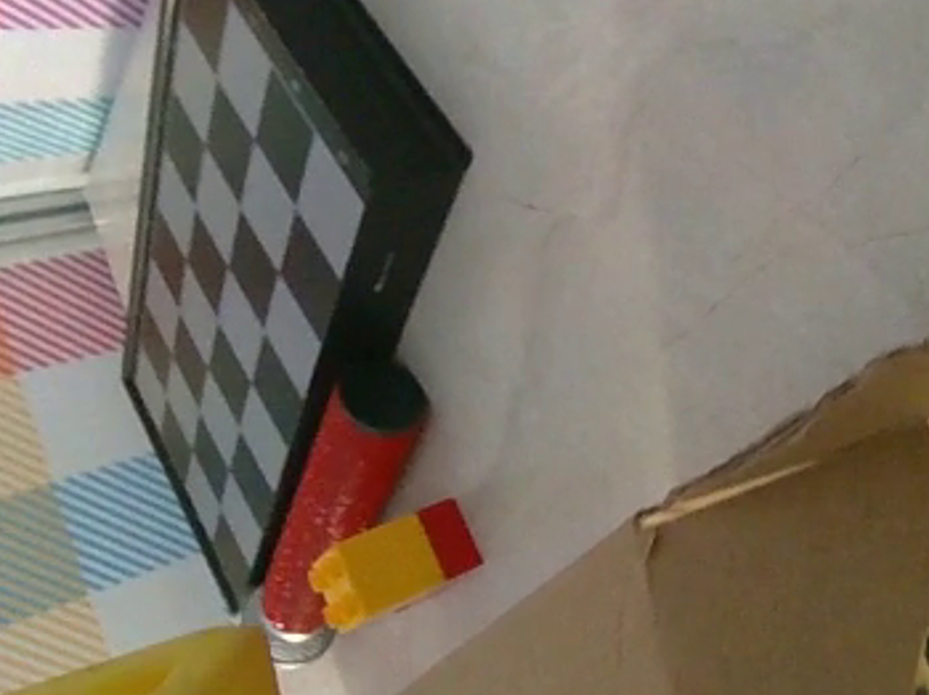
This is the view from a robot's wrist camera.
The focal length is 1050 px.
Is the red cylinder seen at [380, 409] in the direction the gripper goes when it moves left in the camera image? yes
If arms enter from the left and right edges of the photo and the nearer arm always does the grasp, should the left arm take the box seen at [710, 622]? no
